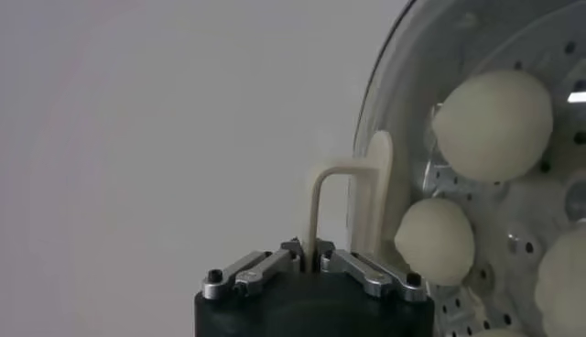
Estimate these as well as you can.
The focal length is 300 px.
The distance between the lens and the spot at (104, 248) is 50.8 centimeters.
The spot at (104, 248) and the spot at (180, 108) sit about 27.5 centimeters from each other.
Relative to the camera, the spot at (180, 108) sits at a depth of 46.5 centimeters.
